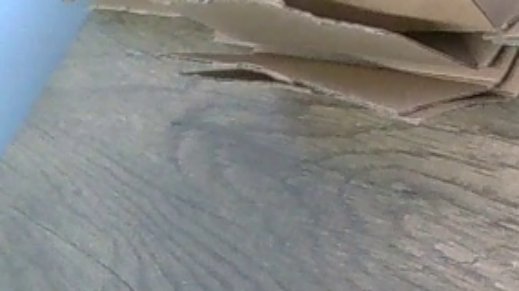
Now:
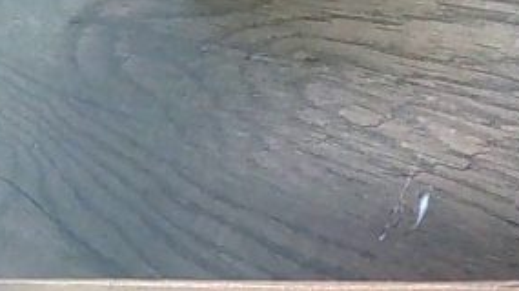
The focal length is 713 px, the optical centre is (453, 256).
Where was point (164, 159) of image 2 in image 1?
[264, 267]
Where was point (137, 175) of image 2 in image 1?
[237, 279]
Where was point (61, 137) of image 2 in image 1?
[161, 232]
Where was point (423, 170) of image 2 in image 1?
out of view
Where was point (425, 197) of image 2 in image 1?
out of view
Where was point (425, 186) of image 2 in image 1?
out of view
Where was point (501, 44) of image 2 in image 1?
out of view
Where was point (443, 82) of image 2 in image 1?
out of view
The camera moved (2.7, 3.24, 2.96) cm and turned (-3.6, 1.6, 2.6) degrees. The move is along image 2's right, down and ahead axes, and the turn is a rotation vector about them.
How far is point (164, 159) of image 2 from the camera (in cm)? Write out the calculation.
In image 1: (264, 267)
Lens distortion: small
With the camera's turn undone = (264, 267) rotated by (3.6, -1.6, -2.6) degrees = (242, 231)
Disparity in x = 242 - 164 = 78 px
Pixels from centre = 242 - 453 = -211 px
Depth = (focal length * move right - pixels from centre * move ahead) / disparity = (713 * 2.7 - (-211) * 2.96) / 78 = (1925.1 - (-624.56)) / 78 = 2549.66 / 78 = 32.7 cm
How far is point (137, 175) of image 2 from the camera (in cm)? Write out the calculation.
In image 1: (237, 279)
Lens distortion: small
With the camera's turn undone = (237, 279) rotated by (3.6, -1.6, -2.6) degrees = (215, 245)
Disparity in x = 215 - 137 = 78 px
Pixels from centre = 215 - 453 = -238 px
Depth = (focal length * move right - pixels from centre * move ahead) / disparity = (713 * 2.7 - (-238) * 2.96) / 78 = (1925.1 - (-704.48)) / 78 = 2629.58 / 78 = 33.7 cm
